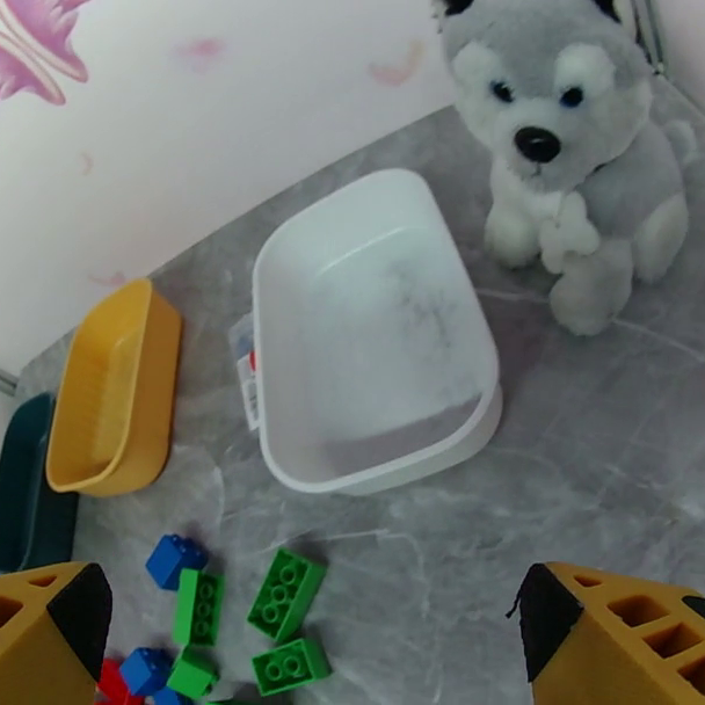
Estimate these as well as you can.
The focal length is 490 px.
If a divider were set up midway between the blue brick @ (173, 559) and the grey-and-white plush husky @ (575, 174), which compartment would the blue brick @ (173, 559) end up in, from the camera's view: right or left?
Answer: Left
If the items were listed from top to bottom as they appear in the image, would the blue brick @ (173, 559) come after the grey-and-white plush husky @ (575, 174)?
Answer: Yes
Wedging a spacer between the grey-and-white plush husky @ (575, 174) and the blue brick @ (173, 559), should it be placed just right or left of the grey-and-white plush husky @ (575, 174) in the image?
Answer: Left
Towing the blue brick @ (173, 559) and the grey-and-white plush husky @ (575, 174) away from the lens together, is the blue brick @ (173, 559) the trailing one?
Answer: No
